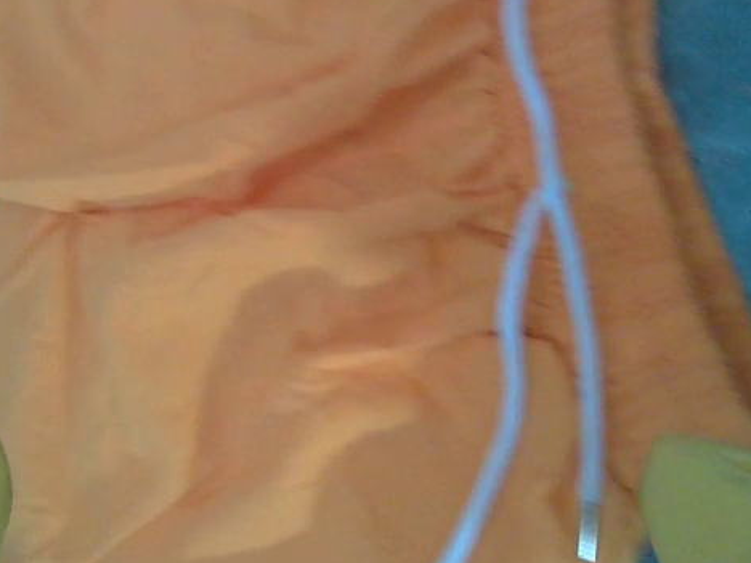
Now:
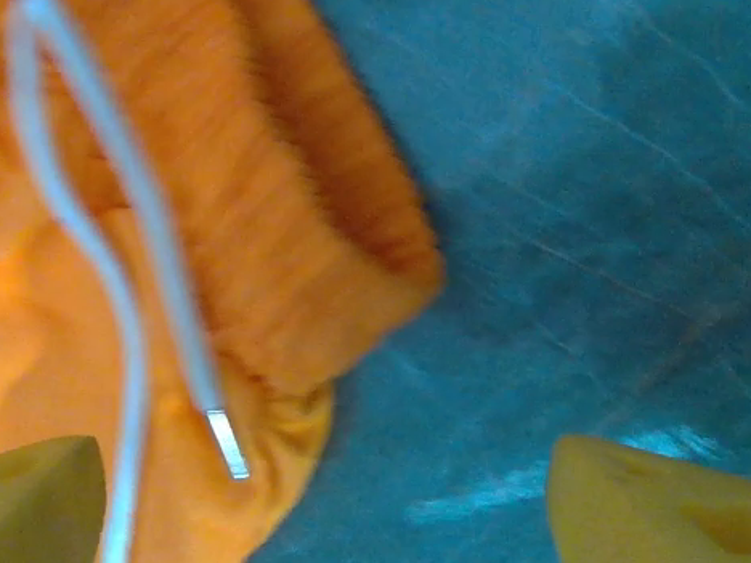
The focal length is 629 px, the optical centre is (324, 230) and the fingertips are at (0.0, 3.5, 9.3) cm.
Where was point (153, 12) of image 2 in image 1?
[617, 220]
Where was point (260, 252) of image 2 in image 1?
[673, 405]
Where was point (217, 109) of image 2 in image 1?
[655, 301]
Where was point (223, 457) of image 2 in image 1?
[577, 540]
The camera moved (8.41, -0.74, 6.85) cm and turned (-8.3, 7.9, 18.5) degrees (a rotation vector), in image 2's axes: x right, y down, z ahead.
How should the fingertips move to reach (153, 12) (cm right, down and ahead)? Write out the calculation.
Match in image 1: (617, 220)
Lens distortion: small
With the camera's turn undone = (617, 220) rotated by (8.3, -7.9, -18.5) degrees = (492, 55)
Parallax in x = 492 - 153 = 339 px
Pixels from centre = 492 - 324 = 168 px
Depth = (focal length × move right - pixels from centre × move ahead) / parallax = (629 × 8.41 - 168 × 6.85) / 339 = (5289.89 - 1150.8) / 339 = 4139.09 / 339 = 12.2 cm
Right of the camera = (x - centre x) × depth / focal length = (153 - 324) × 12.2 / 629 = -3.3 cm
Down from the camera = (y - centre y) × depth / focal length = (12 - 230) × 12.2 / 629 = -4.2 cm
From the fingertips = (right, down, depth) - fingertips = (-3.3, -4.2, 12.2) - (0.0, 3.5, 9.3) = (-3.3, -7.7, 2.9) cm
Between the fingers? no
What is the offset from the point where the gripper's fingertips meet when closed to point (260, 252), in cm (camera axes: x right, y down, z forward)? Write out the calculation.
Match in image 1: (673, 405)
Lens distortion: small
With the camera's turn undone = (673, 405) rotated by (8.3, -7.9, -18.5) degrees = (583, 208)
Parallax in x = 583 - 260 = 323 px
Pixels from centre = 583 - 324 = 259 px
Depth = (focal length × move right - pixels from centre × move ahead) / parallax = (629 × 8.41 - 259 × 6.85) / 323 = (5289.89 - 1774.15) / 323 = 3515.74 / 323 = 10.9 cm
Right of the camera = (x - centre x) × depth / focal length = (260 - 324) × 10.9 / 629 = -1.1 cm
Down from the camera = (y - centre y) × depth / focal length = (252 - 230) × 10.9 / 629 = 0.4 cm
From the fingertips = (right, down, depth) - fingertips = (-1.1, 0.4, 10.9) - (0.0, 3.5, 9.3) = (-1.1, -3.1, 1.6) cm
Between the fingers? no
